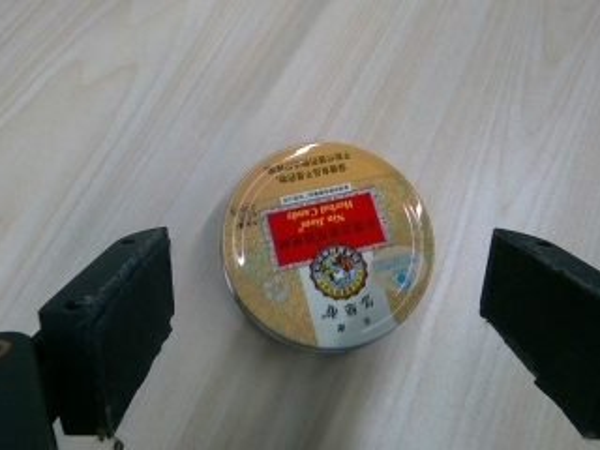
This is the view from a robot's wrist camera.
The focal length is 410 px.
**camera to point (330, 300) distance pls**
127 mm

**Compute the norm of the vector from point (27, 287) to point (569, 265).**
162 mm

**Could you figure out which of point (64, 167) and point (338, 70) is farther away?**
point (338, 70)

